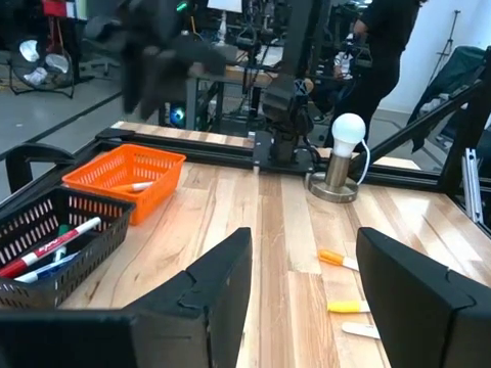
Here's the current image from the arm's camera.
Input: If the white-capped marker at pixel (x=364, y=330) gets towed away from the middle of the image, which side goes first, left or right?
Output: Right
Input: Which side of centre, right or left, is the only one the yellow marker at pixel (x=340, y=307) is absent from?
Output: Left
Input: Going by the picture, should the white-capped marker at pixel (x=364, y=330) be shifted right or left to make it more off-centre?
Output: Right
